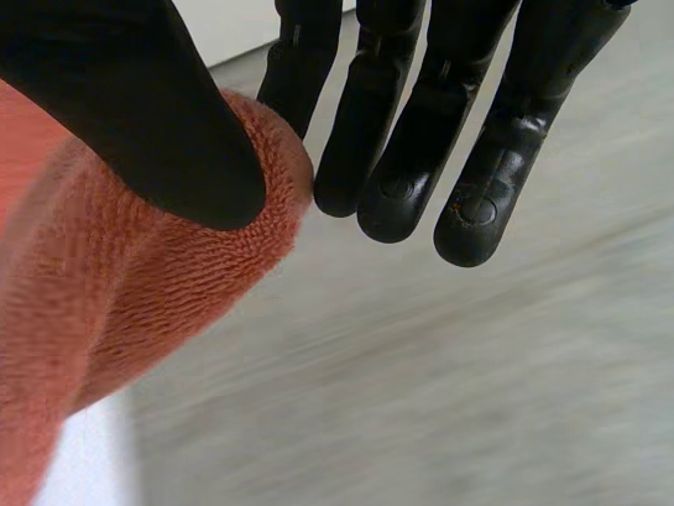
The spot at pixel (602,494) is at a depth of 0.53 metres.
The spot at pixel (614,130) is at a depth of 0.71 metres.
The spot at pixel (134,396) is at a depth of 0.66 metres.
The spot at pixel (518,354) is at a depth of 0.60 metres.
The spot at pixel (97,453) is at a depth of 0.60 metres.
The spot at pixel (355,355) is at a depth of 0.63 metres.
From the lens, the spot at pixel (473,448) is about 0.57 metres away.
